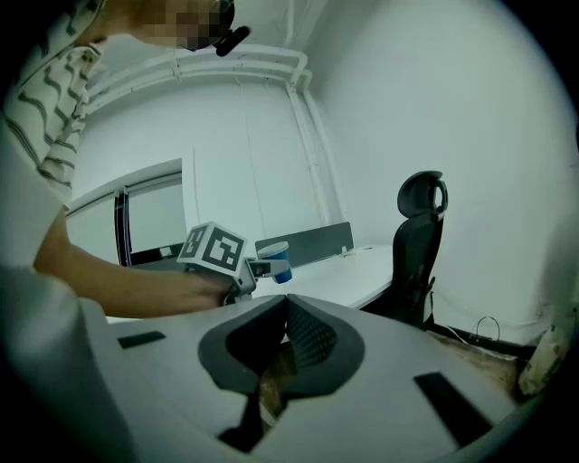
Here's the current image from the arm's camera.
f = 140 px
<question>camera to point (354,200) distance pls
Use mm. Return JSON.</question>
<answer>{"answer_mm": 1185}</answer>
<question>Point (276,270): more than 600 millimetres from the lens or not? Return JSON.</question>
<answer>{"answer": false}</answer>
<question>How much is the distance from point (291,105) to point (375,236)? Use mm. Return JSON.</question>
<answer>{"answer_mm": 1587}</answer>
<question>Please compute the straight-line distance between point (276,270) and point (199,173). Use mm. Return JSON.</question>
<answer>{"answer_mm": 1071}</answer>
<question>What's the range from the camera to point (375,236)? Use mm. Return JSON.</question>
<answer>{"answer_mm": 1062}</answer>
<question>How far does point (199,173) lie from the point of view of this shot? Use mm. Return JSON.</question>
<answer>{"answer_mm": 920}</answer>
<question>Give me the direct distance from point (405,200) to point (333,257). Use mm. Return JSON.</question>
<answer>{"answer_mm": 734}</answer>
<question>Please verify whether the lens is less than 940 millimetres from point (405,200). Return JSON.</question>
<answer>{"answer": true}</answer>
